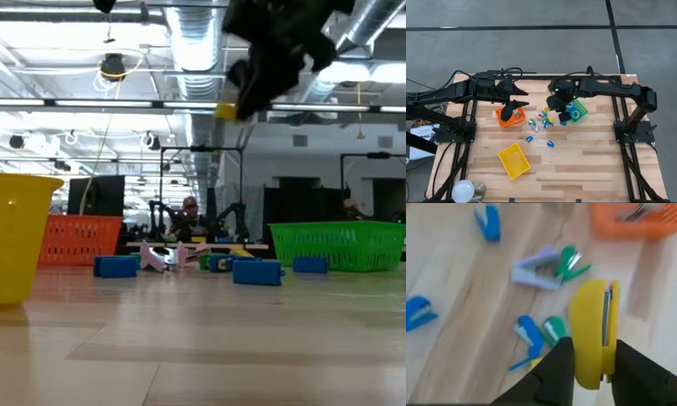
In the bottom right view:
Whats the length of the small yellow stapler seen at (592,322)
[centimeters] 3.8 centimeters
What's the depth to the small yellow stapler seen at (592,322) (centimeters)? 9.3 centimeters
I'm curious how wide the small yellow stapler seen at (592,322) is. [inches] 0.6 inches
